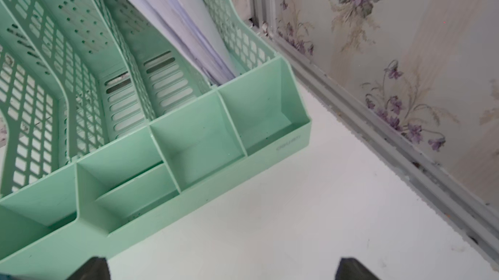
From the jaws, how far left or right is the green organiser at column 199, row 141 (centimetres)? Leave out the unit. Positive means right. -2.3
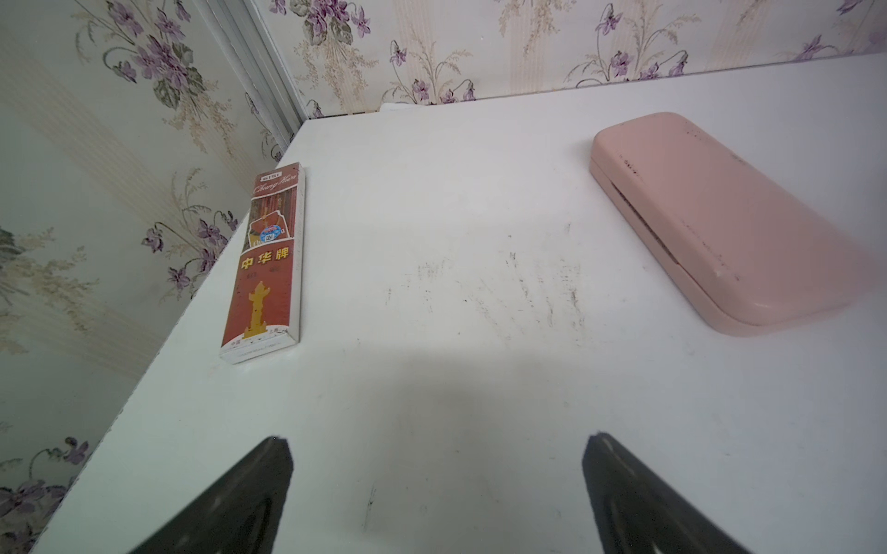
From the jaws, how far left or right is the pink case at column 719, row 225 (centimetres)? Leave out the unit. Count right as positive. 16.0
